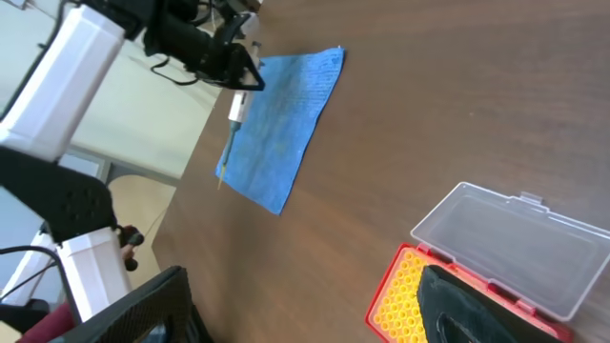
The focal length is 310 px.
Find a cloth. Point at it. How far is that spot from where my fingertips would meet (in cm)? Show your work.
Where the fingertips would meet: at (303, 269), depth: about 9.9 cm
Cloth: at (299, 76), depth: about 61.3 cm
Ahead = object depth - fingertip depth = 61.3 - 9.9 = 51.4 cm
Right of the fingertips: about -0.7 cm
Down from the fingertips: about -22.0 cm
Total distance = sqrt(ahead^2 + right^2 + down^2) = sqrt(51.4^2 + (-0.7)^2 + (-22.0)^2) = 55.9 cm
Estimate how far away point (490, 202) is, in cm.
29.2
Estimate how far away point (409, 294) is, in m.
0.268
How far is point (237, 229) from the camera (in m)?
0.609
